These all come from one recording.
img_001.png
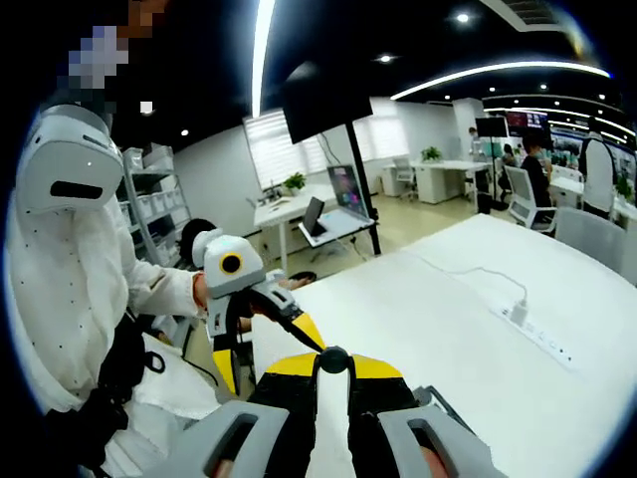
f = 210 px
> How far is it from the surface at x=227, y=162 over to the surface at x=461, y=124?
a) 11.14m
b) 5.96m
b)
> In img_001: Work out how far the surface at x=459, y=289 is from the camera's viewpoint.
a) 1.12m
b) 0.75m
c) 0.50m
c)
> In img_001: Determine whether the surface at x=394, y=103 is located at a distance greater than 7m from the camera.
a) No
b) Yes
a)
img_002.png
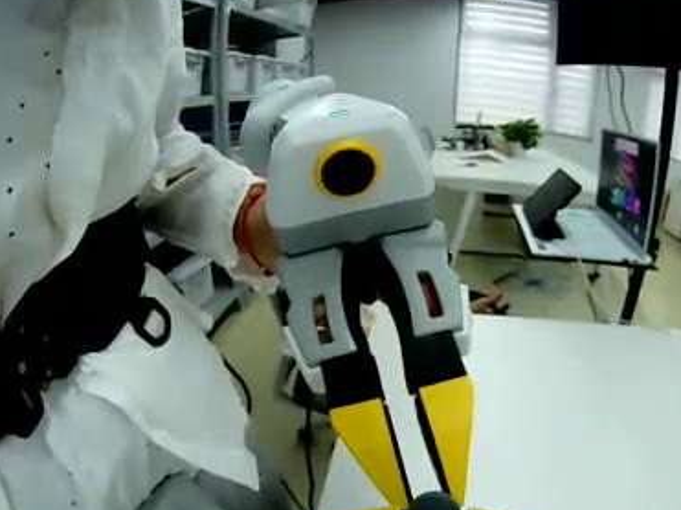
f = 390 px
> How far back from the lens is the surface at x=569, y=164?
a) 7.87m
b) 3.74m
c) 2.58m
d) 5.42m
c)
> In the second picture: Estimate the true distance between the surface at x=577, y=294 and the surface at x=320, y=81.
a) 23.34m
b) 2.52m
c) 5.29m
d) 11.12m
b)
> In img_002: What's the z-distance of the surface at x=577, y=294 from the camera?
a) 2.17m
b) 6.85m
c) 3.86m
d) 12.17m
a)
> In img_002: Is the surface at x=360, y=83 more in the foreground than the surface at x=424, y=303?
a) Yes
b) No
b)
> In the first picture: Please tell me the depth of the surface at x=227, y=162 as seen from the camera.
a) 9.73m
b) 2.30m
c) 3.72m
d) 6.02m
c)
